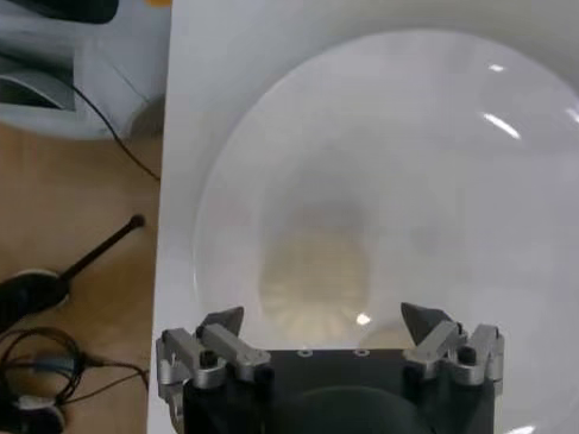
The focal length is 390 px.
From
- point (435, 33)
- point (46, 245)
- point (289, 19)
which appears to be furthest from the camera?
point (46, 245)

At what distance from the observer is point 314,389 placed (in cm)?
13.8

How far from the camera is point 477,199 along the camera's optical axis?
0.282m

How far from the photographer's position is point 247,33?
28.1 centimetres

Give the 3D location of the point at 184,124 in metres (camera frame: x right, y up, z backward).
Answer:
(-0.076, 0.067, -0.289)

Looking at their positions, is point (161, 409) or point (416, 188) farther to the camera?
point (161, 409)

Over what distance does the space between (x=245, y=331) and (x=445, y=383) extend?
0.176 m

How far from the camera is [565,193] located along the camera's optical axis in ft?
0.897

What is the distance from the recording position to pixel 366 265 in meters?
0.290

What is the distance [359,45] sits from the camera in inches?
9.96

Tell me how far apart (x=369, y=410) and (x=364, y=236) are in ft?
0.569

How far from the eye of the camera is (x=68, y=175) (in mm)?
1068

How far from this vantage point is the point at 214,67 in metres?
0.284

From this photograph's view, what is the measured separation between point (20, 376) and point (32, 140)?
65.0cm

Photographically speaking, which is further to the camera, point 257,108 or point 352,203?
point 352,203

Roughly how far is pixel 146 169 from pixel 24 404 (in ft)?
2.255

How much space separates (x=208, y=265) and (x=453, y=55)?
0.220 meters

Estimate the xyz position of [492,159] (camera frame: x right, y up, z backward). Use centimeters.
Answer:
(14.7, 4.1, -27.7)

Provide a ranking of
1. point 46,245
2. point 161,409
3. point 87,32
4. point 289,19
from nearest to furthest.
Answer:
point 289,19, point 161,409, point 87,32, point 46,245

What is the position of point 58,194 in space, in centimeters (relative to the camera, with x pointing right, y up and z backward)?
(-61.9, 6.0, -107.4)

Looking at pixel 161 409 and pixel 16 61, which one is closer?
pixel 161 409

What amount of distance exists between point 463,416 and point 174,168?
241mm

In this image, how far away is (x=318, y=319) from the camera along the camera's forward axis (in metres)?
0.294
